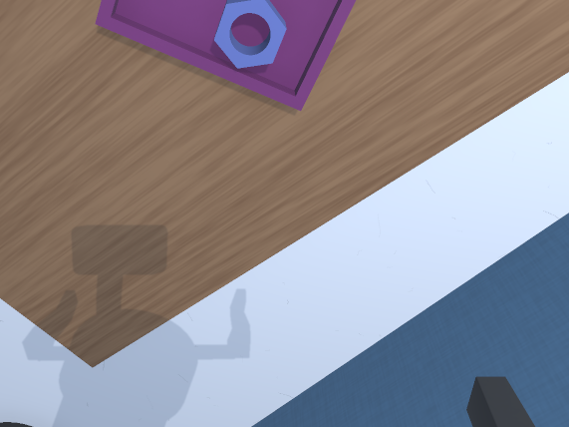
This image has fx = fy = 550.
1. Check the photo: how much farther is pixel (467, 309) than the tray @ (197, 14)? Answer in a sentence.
The extra depth of pixel (467, 309) over the tray @ (197, 14) is 398 millimetres.
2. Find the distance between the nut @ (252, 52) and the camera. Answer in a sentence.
The distance from the camera to the nut @ (252, 52) is 345 millimetres.
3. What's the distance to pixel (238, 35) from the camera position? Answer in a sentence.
Measured from the camera, pixel (238, 35) is 353 millimetres away.
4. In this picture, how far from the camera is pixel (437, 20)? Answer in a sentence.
The depth at pixel (437, 20) is 357 millimetres.
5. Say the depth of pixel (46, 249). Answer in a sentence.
Pixel (46, 249) is at a depth of 436 millimetres.
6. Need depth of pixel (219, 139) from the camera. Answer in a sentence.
The range from the camera to pixel (219, 139) is 393 millimetres.
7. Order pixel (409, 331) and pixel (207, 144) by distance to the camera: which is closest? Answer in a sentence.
In this photo, of pixel (409, 331) and pixel (207, 144), the one closer to the camera is pixel (207, 144).
